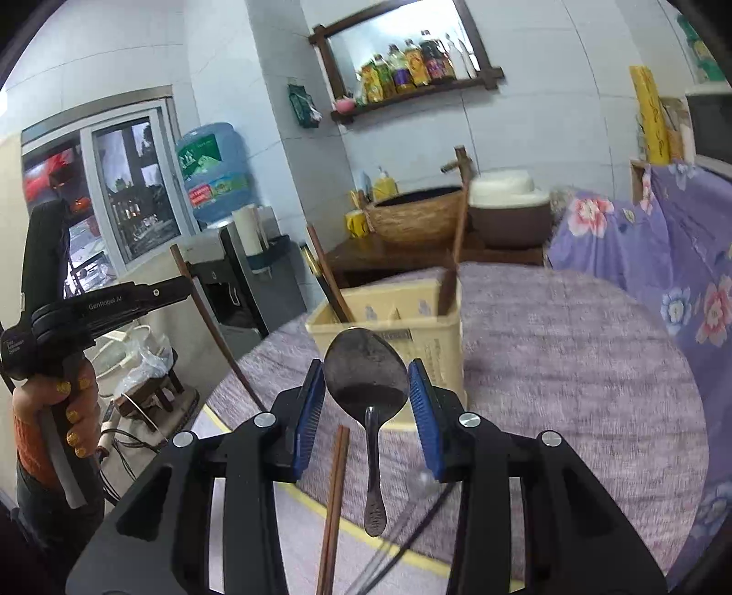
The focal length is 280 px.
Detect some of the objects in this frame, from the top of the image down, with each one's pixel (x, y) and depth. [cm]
- blue water bottle: [212, 158], 83.2 cm
- woven brown basket: [429, 216], 78.7 cm
- yellow mug: [356, 221], 118.2 cm
- yellow box: [403, 314], 29.7 cm

